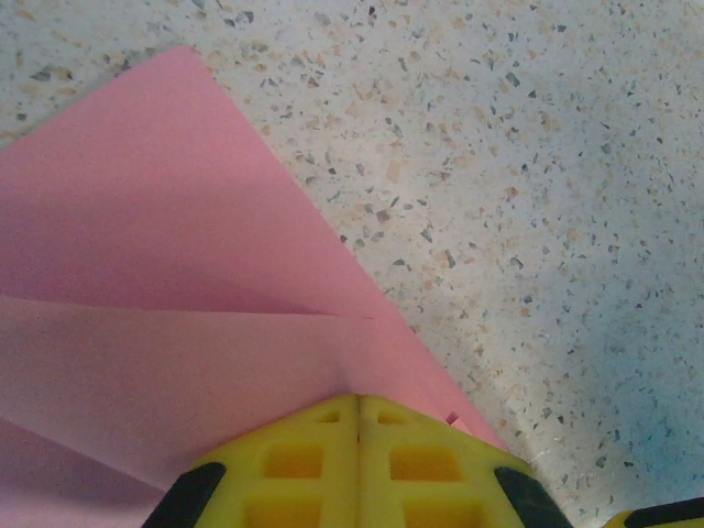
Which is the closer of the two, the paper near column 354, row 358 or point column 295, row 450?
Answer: Point column 295, row 450
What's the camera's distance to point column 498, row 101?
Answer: Roughly 4.6 inches
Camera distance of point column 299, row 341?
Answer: Roughly 3.5 inches
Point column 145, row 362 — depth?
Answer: Roughly 3.1 inches
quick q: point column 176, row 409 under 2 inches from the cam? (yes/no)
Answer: No
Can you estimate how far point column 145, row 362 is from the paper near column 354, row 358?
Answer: Roughly 1.7 inches
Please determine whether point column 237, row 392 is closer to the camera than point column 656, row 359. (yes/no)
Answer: Yes
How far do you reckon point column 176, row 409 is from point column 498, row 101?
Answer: Roughly 4.3 inches
